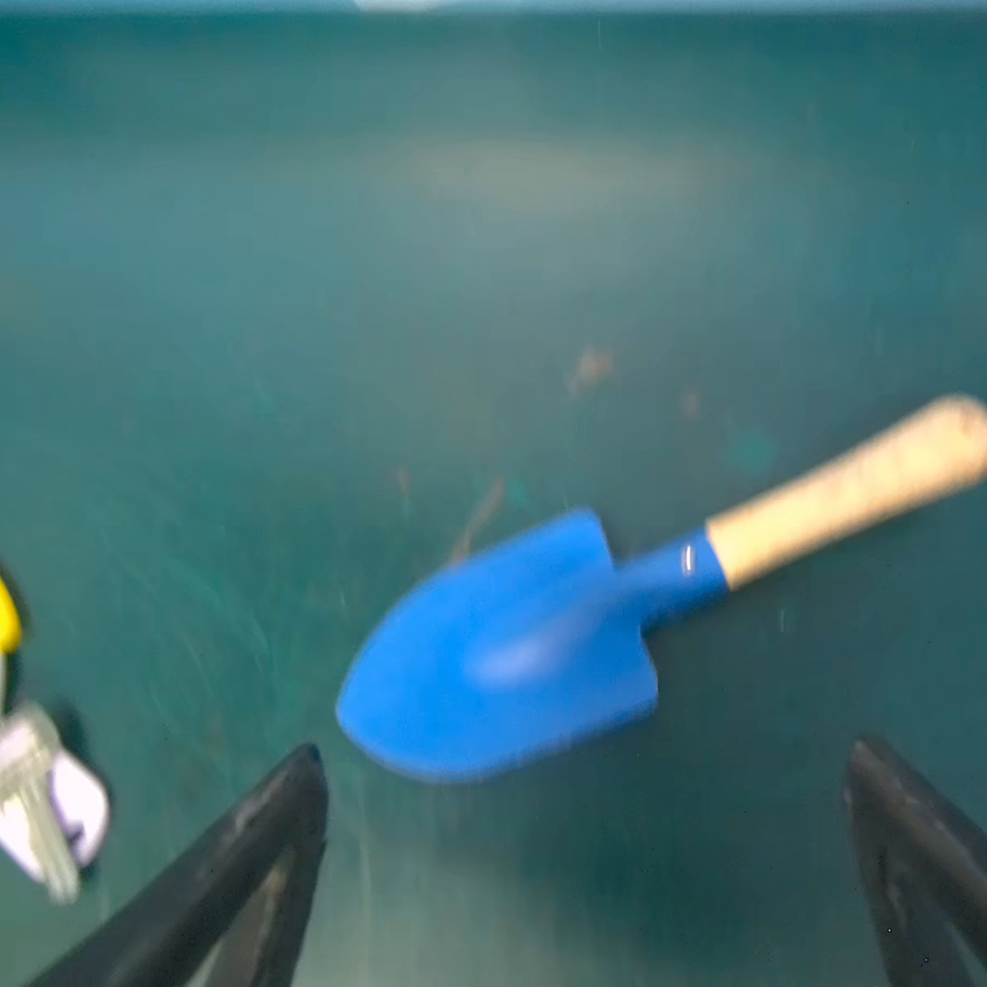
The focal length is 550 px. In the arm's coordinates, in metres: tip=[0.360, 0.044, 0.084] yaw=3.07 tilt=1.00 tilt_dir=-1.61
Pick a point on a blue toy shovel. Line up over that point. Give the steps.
Blue toy shovel: at (500, 666)
Going straight down, the gripper lands at: (583, 778)
Offset right in the image: about -0.023 m
Offset up in the image: about 0.026 m
Image right, in the arm's axes = (cos(yaw), sin(yaw)) = (cos(3.07), sin(3.07)) = (-0.997, 0.072)
Image up, in the arm's axes = (-sin(yaw), cos(yaw)) = (-0.072, -0.997)
Move = offset right * image right + offset up * image up = -0.023 * (-0.997, 0.072) + 0.026 * (-0.072, -0.997) = (0.021, -0.028) m
Goal = tip + move = (0.360, 0.044) + (0.021, -0.028) = (0.381, 0.016) m
Distance to move = sqrt(0.021^2 + (-0.028)^2) = 0.035 m
Lined up to begin with (within 0.02 m)? 0.035 >= 0.02, so no
